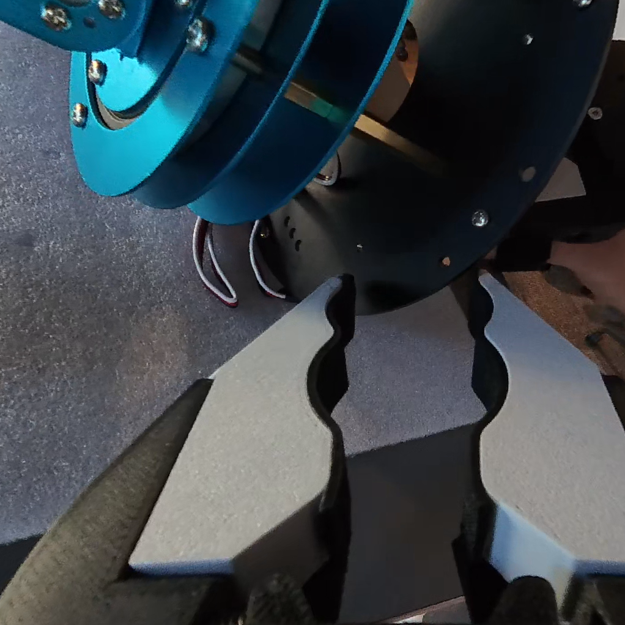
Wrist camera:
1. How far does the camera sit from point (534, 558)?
about 0.06 meters
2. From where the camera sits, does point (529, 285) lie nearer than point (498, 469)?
no
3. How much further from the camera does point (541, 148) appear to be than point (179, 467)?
about 0.03 meters
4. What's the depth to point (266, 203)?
about 0.13 meters
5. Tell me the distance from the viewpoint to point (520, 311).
about 0.11 meters
